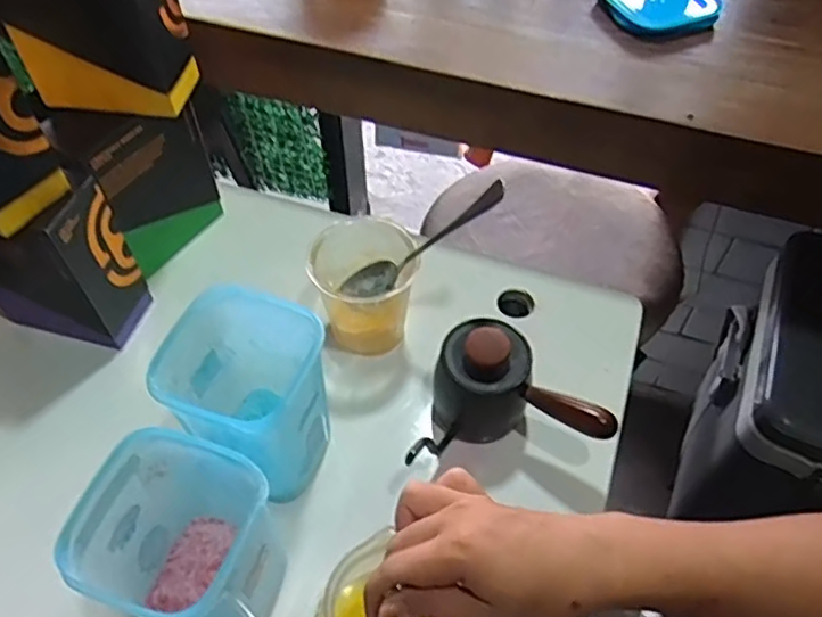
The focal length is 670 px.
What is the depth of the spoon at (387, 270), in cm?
54.7
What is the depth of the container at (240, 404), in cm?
50.3
